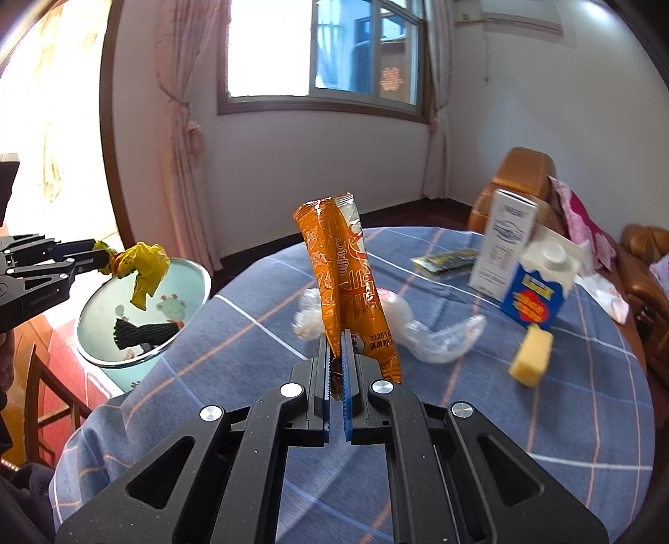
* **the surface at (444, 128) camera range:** 1927 mm
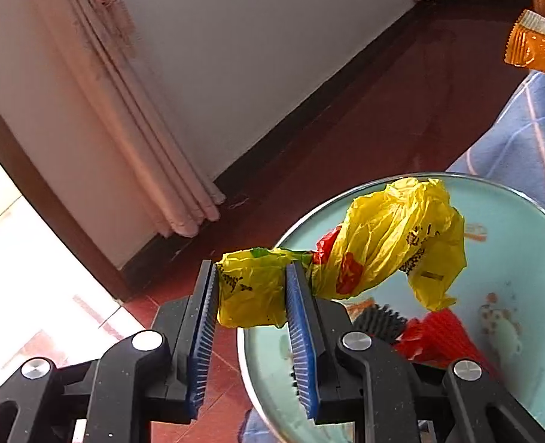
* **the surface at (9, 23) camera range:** 606 mm
